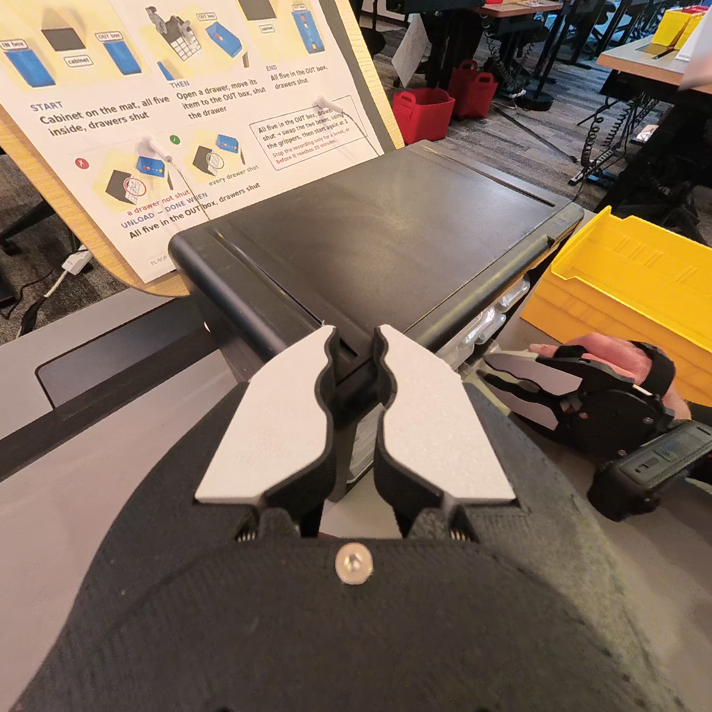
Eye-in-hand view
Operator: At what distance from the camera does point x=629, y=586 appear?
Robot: Approx. 27.4 cm.
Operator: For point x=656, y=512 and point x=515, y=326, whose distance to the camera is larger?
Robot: Point x=515, y=326.
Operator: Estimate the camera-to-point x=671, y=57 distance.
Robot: Approx. 126.3 cm.
